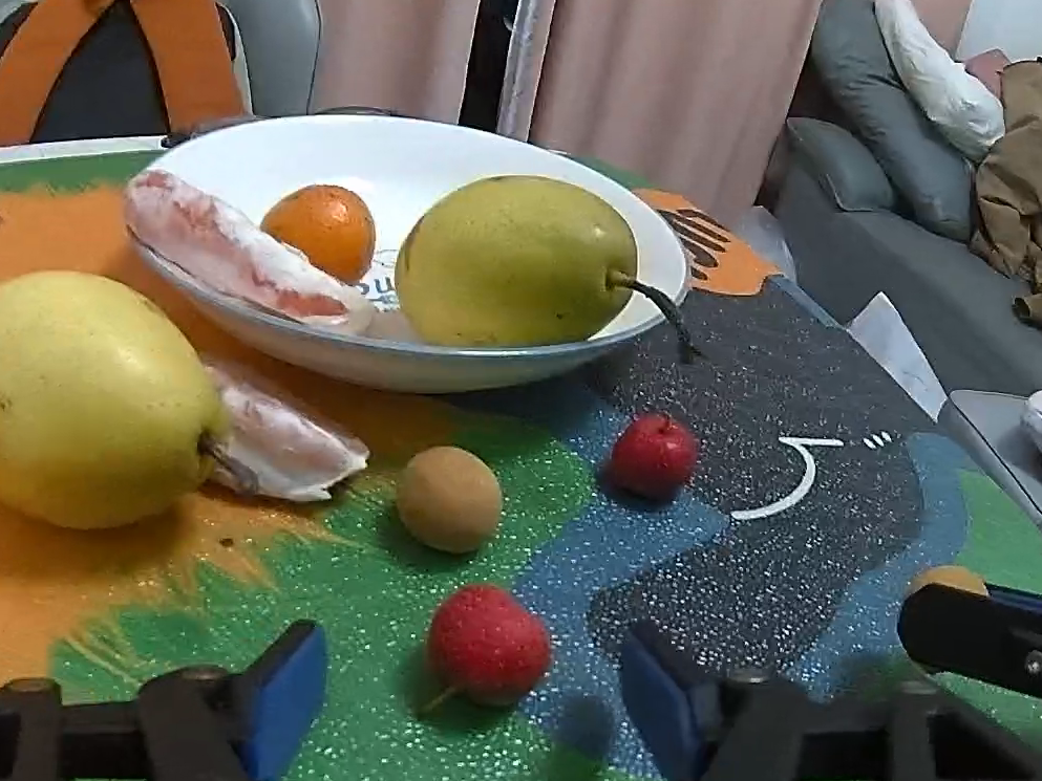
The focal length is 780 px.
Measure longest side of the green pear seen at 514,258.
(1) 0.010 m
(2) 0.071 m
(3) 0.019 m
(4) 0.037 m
(2) 0.071 m
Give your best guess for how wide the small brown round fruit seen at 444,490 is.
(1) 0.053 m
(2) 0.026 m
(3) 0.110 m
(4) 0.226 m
(2) 0.026 m
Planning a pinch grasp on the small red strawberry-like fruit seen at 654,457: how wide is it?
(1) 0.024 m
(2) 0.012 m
(1) 0.024 m
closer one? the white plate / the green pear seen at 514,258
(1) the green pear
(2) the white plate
(1) the green pear
